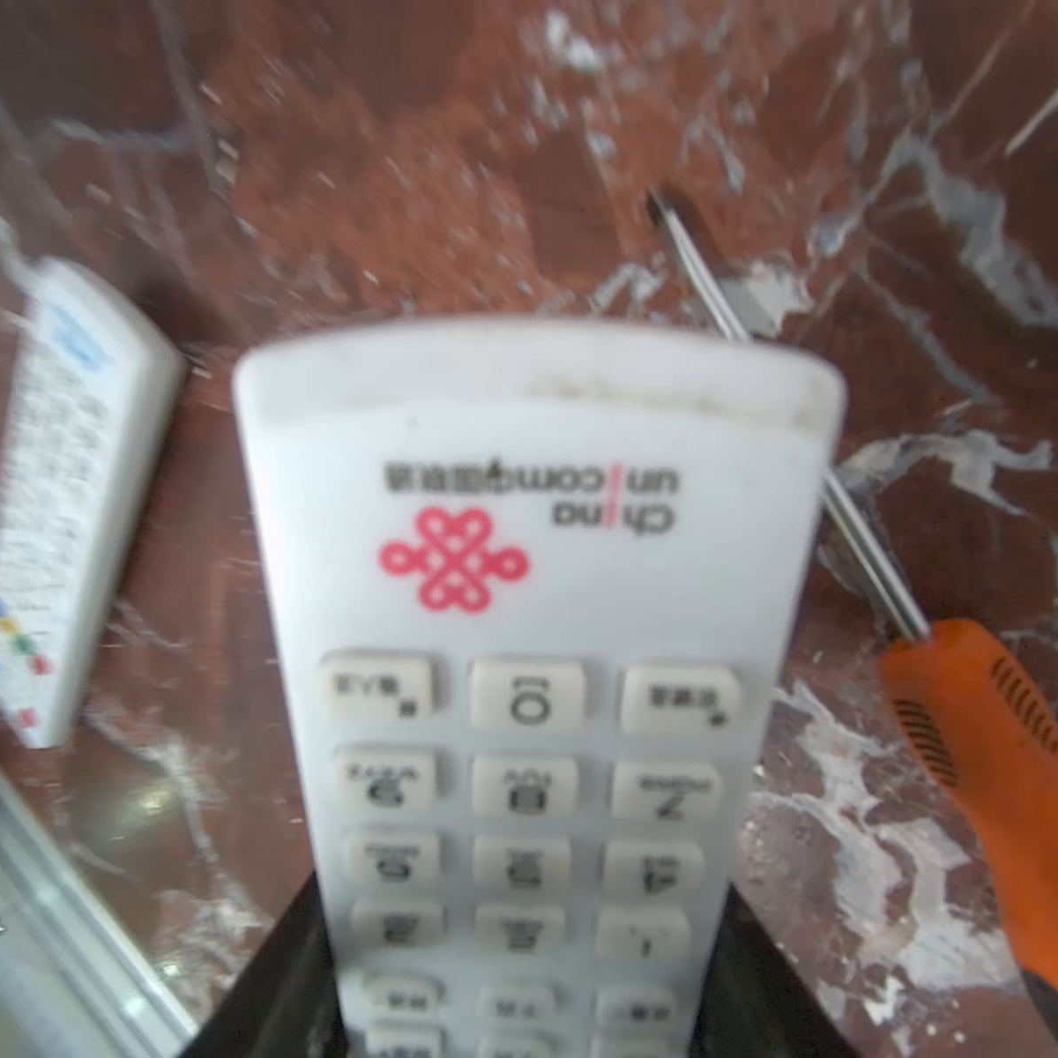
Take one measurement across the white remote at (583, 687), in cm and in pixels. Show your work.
Actual span ~ 4.5 cm
Edge pixels: (284, 687), (780, 687)
Span in pixels = 780 - 284 = 496 px
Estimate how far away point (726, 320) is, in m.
0.126
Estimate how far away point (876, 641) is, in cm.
12.6
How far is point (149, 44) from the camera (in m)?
0.179
